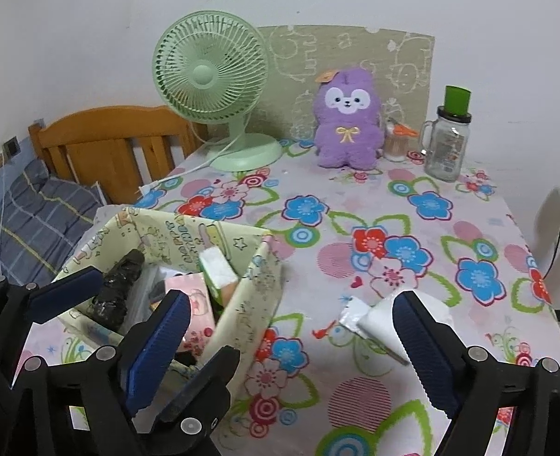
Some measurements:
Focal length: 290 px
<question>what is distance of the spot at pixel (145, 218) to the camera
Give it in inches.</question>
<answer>Around 12.2 inches.</answer>
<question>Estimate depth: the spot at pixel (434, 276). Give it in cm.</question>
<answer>Around 32.5 centimetres.</answer>
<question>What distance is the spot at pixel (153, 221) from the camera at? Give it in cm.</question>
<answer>Around 30.8 centimetres.</answer>
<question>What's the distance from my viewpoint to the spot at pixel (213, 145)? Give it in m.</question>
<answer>Around 0.693 metres.</answer>
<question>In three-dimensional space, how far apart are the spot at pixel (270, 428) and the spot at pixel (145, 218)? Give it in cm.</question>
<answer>Around 25.9 centimetres.</answer>
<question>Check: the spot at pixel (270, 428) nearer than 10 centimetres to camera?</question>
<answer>No.</answer>
